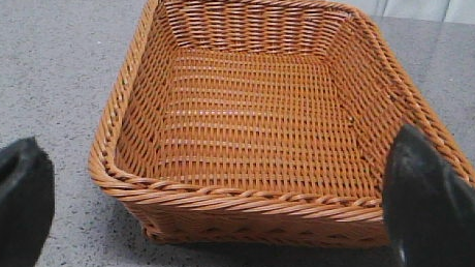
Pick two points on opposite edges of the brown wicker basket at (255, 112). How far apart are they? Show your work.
True span ~ 24.5 cm
Edge pixels: (103, 114), (442, 124)
Apparent span = sqrt((442 - 103)**2 + (124 - 114)**2) = 339 px
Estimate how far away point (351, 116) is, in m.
0.472
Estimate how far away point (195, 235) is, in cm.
32.2
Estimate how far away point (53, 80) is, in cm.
50.2
